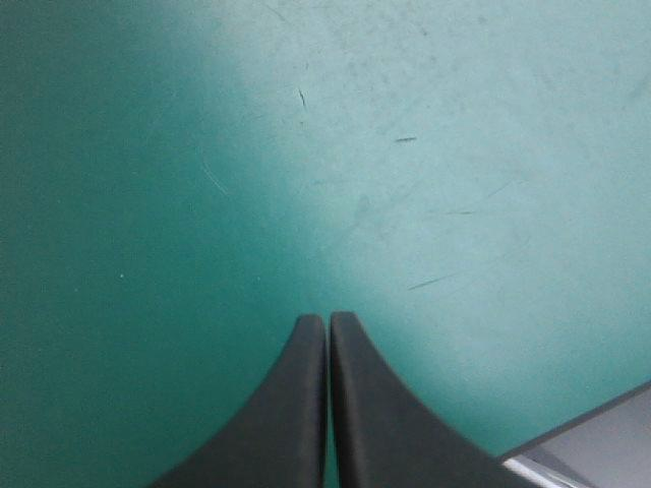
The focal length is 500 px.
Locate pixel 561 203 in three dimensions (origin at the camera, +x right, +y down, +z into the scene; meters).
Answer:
(0.095, -0.006, 0.200)

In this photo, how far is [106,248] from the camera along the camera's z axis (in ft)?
0.725

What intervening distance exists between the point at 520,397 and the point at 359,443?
143 mm

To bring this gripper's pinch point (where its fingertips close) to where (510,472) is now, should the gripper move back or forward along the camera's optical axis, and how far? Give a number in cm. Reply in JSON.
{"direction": "back", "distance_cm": 6.0}

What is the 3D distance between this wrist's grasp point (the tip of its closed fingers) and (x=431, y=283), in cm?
9.1

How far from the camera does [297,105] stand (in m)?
0.223

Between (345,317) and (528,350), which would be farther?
(528,350)

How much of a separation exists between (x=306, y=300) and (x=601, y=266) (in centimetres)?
11.4

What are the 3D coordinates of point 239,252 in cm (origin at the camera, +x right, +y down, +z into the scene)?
(-3.5, 1.4, 21.3)

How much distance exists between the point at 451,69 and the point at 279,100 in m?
0.076

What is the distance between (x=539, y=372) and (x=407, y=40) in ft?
0.481

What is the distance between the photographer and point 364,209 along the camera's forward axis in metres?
0.210

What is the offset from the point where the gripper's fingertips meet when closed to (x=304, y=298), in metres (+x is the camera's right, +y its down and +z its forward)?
(-0.008, 0.001, 0.086)

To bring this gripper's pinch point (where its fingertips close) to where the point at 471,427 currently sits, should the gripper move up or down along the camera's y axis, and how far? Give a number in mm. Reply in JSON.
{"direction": "down", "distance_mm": 46}

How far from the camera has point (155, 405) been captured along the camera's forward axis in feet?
0.672

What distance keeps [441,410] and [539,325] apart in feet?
0.160

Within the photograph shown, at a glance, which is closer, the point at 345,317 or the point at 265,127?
the point at 345,317

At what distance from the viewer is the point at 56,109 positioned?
238 mm

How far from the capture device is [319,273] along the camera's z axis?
0.207m

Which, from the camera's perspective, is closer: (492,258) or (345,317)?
(345,317)

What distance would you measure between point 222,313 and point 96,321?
5.5cm

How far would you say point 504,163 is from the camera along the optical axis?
8.11 inches

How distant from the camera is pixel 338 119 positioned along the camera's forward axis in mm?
219

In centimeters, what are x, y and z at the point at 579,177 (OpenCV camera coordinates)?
(10.2, -1.6, 20.1)

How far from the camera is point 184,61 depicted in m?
0.234
